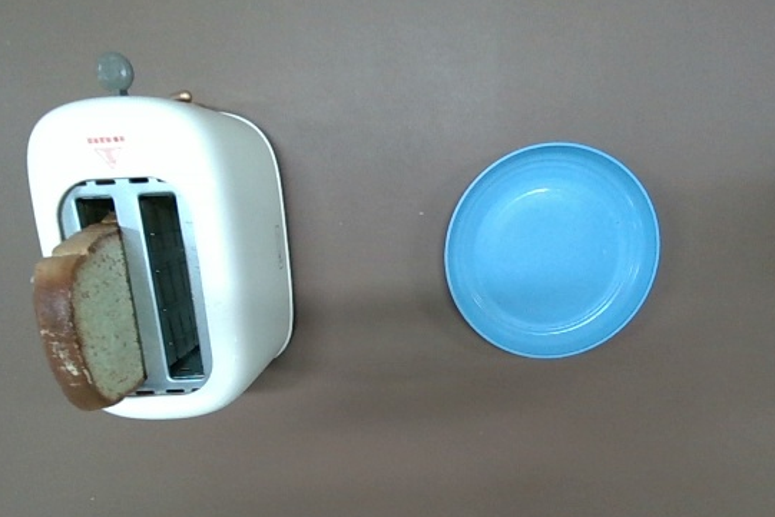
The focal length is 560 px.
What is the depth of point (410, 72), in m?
0.487
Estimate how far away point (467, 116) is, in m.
0.497
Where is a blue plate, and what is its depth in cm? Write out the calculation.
Pixel: (553, 234)
Edges: (474, 328), (630, 172)
Apparent span = sqrt((630 - 474)**2 + (328 - 172)**2) = 221 px
True span ~ 19.8 cm
Depth = focal length * true span / apparent span = 560 * 19.8 / 221 = 50.2 cm
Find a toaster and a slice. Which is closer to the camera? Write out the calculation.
Toaster: pixel (184, 172), depth ~ 35.6 cm
Slice: pixel (82, 291), depth ~ 31.8 cm
Comparison: 31.8 < 35.6
Closer to the camera: slice
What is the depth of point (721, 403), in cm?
57.4
